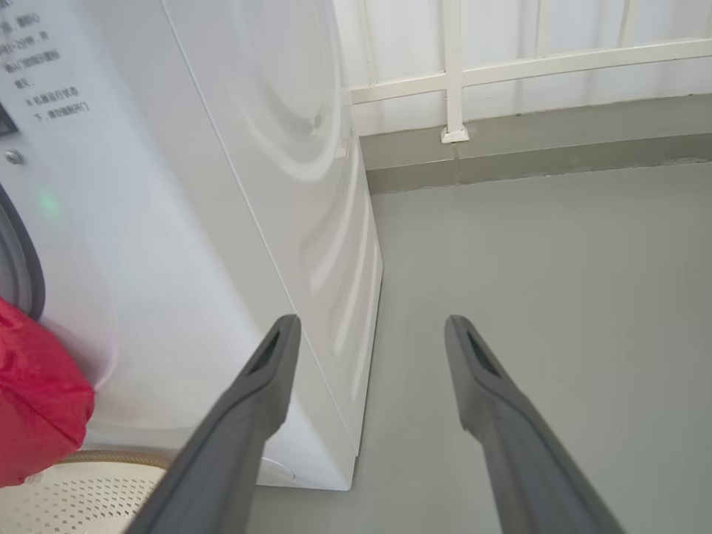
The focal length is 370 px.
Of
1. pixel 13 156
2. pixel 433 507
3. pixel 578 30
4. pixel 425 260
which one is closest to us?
pixel 13 156

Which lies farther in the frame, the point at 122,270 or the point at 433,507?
the point at 433,507

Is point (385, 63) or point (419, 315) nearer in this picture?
point (419, 315)

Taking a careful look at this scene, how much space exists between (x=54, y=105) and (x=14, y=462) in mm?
289

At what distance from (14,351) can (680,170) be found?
4.217 feet

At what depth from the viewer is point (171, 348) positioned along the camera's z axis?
272 millimetres

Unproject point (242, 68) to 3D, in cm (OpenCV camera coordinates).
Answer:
(-7.7, -13.4, 25.8)

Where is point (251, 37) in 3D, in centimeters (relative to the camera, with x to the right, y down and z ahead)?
(-7.5, -16.4, 27.4)

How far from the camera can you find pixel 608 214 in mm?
810

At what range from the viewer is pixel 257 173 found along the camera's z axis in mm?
266

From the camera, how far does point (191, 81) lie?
202 millimetres

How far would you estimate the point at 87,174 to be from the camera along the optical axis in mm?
185

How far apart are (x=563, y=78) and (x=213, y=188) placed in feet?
4.128

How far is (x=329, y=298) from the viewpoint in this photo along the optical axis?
0.409 meters

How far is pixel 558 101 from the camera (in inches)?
45.42

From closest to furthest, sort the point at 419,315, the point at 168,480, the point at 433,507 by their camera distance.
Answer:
the point at 168,480 < the point at 433,507 < the point at 419,315

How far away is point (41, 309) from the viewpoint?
0.301 meters

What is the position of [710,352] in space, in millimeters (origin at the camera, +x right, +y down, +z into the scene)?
(522, 125, 504)

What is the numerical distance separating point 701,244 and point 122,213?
93.1 centimetres

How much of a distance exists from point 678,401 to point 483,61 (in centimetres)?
96.9

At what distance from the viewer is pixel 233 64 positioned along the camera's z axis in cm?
24.5

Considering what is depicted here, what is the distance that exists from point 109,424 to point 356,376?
293 mm

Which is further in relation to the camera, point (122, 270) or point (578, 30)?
point (578, 30)
